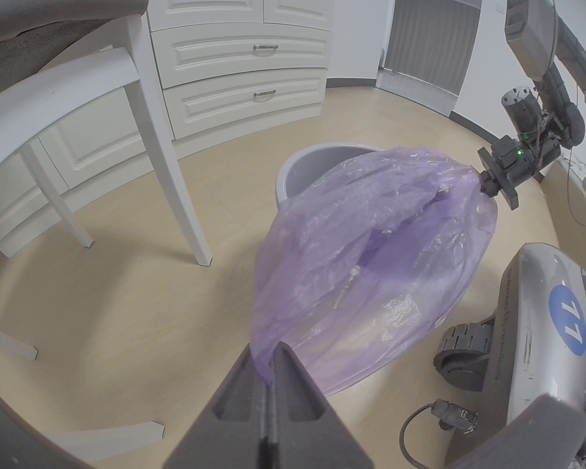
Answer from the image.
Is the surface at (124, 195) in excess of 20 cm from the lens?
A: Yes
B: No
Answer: A
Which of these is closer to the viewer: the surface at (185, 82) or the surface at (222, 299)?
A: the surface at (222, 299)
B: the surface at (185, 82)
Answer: A
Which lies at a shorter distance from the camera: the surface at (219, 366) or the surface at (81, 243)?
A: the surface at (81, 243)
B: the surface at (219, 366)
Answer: B
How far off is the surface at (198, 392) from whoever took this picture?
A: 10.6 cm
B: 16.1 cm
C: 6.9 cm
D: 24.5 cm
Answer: D
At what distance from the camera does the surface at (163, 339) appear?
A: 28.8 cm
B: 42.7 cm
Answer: A
